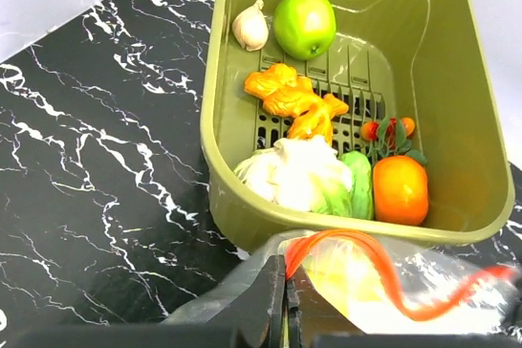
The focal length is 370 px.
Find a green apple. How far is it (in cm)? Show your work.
Pixel: (304, 21)
Edge pixels: (272, 24), (336, 24)
Size in the image = 336 - 272 = 64 px
Real size ~ 7.9 cm
Distance = focal length * real size / size in the image = 370 * 7.9 / 64 = 45.7 cm
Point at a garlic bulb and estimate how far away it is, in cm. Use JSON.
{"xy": [251, 28], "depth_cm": 45.9}
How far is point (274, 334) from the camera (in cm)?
8.1
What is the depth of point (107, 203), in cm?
39.2
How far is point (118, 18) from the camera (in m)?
0.479
